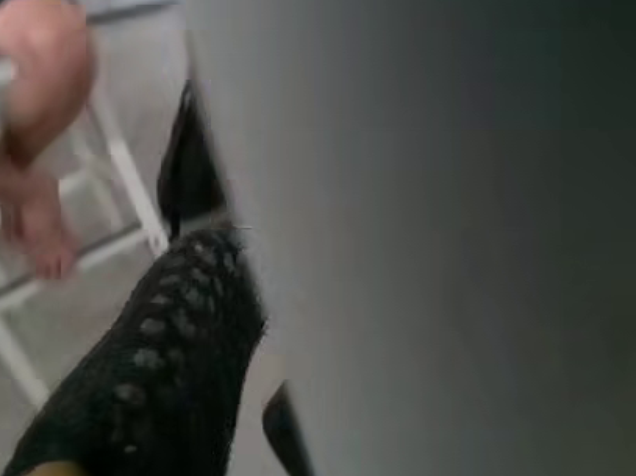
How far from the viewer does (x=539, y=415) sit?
0.214 ft

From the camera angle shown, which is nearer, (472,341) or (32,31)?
(472,341)

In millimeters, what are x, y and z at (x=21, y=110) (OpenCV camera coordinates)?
(-398, -173, 862)

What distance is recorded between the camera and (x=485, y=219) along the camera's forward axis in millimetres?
60

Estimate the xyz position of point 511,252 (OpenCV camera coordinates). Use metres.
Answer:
(0.019, 0.001, 0.061)

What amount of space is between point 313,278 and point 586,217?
1.14 inches

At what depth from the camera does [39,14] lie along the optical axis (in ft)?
2.817

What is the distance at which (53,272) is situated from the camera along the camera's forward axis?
0.886 meters

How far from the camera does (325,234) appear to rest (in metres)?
0.067

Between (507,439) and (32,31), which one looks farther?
(32,31)

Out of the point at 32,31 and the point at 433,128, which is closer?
the point at 433,128

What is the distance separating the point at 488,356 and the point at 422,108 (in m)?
0.027

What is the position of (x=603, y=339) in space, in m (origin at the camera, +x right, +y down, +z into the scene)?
(0.029, 0.010, 0.062)

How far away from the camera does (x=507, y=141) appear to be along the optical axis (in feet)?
0.182

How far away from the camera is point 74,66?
0.864m

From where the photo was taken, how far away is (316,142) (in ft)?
0.203

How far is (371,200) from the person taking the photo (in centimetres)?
6.4

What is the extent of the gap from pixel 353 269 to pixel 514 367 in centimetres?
2.0

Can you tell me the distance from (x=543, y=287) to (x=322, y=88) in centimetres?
2.9

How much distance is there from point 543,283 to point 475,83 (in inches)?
0.85

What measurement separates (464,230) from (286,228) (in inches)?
0.76
